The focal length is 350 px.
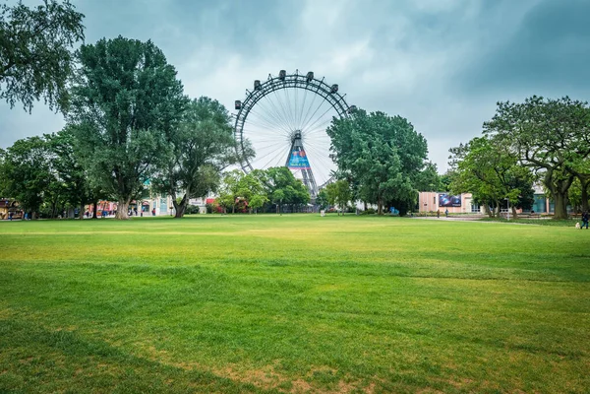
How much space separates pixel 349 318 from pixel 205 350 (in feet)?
6.55

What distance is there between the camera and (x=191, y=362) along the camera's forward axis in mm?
3568

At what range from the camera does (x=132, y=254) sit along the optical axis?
34.5 ft

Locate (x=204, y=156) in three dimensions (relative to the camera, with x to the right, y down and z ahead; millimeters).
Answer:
(-12694, -5695, 49500)

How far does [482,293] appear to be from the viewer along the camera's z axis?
627 centimetres

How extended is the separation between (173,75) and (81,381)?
1694 inches

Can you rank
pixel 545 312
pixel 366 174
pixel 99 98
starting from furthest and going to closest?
pixel 366 174 → pixel 99 98 → pixel 545 312

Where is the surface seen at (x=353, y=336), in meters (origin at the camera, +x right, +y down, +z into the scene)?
(0.70, 1.67, 4.25)

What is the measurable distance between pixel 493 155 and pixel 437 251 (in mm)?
30626

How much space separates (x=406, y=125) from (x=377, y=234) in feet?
146

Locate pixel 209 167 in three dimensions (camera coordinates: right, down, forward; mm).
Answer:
(-11698, -3990, 48781)

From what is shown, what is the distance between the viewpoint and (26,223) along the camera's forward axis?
1412 inches

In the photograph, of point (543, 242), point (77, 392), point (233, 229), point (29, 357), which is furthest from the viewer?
point (233, 229)

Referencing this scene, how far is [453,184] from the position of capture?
4519cm

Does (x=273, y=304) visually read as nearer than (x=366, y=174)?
Yes

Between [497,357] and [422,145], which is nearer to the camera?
[497,357]

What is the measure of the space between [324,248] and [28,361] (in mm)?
9391

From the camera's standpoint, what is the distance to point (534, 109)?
32875mm

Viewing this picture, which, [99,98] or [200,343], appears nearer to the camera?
[200,343]

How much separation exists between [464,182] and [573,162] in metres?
13.3

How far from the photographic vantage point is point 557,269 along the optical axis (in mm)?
8422

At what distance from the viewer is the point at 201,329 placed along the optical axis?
4.46m

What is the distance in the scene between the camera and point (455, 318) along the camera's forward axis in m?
4.88
